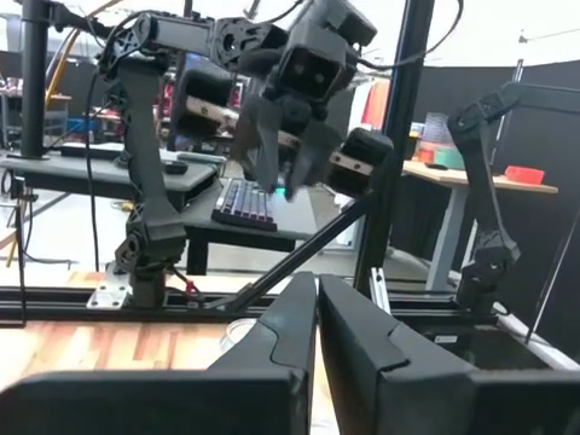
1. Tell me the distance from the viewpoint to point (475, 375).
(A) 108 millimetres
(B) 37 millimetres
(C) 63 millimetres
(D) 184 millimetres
B
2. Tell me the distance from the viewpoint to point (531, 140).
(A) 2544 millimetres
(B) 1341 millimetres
A
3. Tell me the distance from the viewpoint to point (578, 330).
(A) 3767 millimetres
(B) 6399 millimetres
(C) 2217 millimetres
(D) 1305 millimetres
C
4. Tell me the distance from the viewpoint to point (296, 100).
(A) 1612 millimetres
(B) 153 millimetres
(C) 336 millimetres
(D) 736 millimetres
C
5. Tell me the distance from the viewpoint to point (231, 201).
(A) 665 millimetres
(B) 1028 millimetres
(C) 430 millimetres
B
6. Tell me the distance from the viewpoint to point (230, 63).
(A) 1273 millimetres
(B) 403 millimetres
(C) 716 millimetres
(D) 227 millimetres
B
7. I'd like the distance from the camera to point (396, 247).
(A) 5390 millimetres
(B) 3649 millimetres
B
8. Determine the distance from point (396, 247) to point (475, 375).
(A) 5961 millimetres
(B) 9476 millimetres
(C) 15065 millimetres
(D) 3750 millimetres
D
